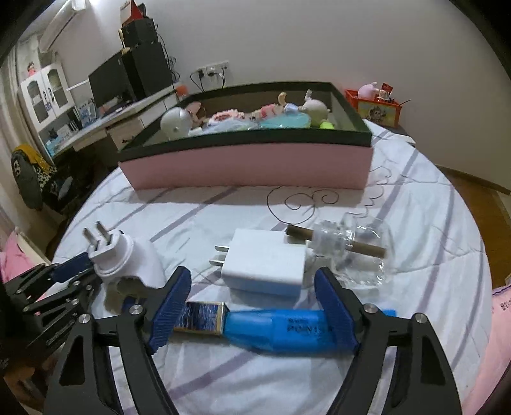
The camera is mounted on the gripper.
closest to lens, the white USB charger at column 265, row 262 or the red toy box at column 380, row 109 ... white USB charger
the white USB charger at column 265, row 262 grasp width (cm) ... 5
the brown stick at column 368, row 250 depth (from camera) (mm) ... 112
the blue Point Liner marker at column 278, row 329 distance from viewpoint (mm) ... 92
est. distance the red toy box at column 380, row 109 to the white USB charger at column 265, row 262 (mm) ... 1184
